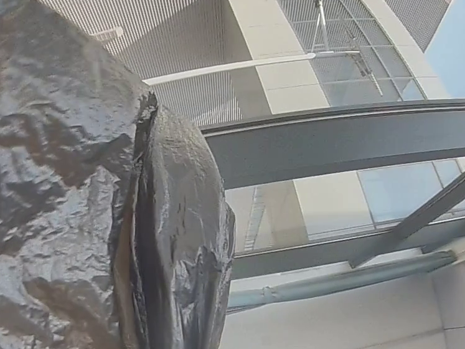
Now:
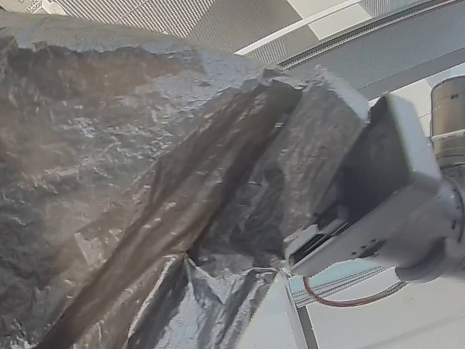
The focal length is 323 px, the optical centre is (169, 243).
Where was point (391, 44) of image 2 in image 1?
[250, 147]
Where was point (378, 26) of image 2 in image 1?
[247, 126]
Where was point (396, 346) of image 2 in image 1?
out of view
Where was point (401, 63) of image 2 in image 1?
[251, 167]
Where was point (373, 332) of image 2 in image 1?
out of view
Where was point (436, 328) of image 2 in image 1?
out of view
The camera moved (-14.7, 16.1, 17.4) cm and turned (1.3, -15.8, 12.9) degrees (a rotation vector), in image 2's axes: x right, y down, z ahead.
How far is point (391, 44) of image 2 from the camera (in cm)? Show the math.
Match in image 1: (250, 147)
Lens distortion: too large to triangulate
Depth ≈ 60.2 cm
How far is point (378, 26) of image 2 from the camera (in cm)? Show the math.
Match in image 1: (247, 126)
Lens distortion: too large to triangulate
Depth ≈ 62.2 cm
